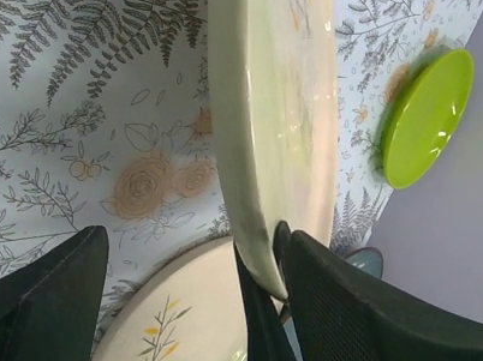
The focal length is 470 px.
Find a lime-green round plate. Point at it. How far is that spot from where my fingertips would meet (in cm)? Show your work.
Where the fingertips would meet: at (194, 240), depth ~ 14.9 cm
Lime-green round plate: at (428, 112), depth ~ 48.0 cm
Ahead = object depth - fingertip depth = 48.0 - 14.9 = 33.1 cm
Right of the fingertips ~ 23.7 cm
Down from the fingertips ~ -9.1 cm
Straight-line distance = sqrt(ahead**2 + right**2 + down**2) = sqrt(33.1**2 + 23.7**2 + (-9.1)**2) = 41.7 cm
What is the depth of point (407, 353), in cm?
6.4
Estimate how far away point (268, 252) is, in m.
0.162
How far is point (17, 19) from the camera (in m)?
0.190
